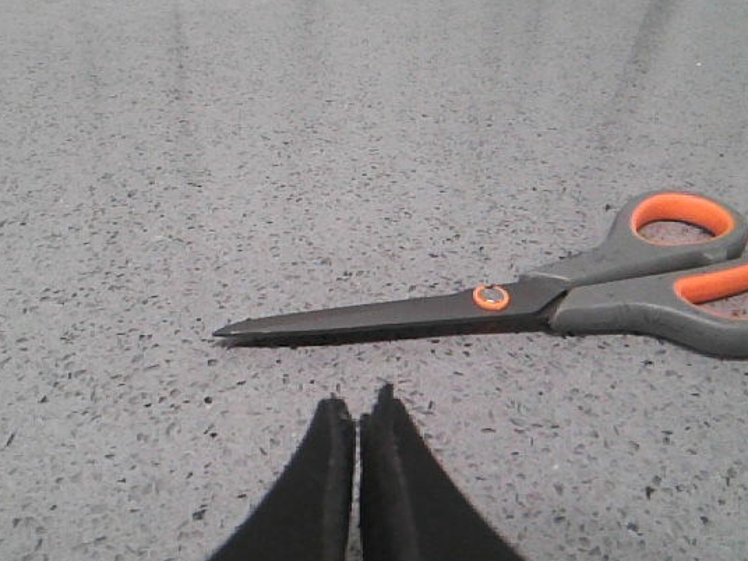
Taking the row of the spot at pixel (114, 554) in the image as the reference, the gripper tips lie above it.
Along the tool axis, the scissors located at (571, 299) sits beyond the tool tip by 9.2 cm.
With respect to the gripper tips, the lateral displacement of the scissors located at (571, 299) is 6.5 cm right.
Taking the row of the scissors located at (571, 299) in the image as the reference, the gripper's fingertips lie below it.
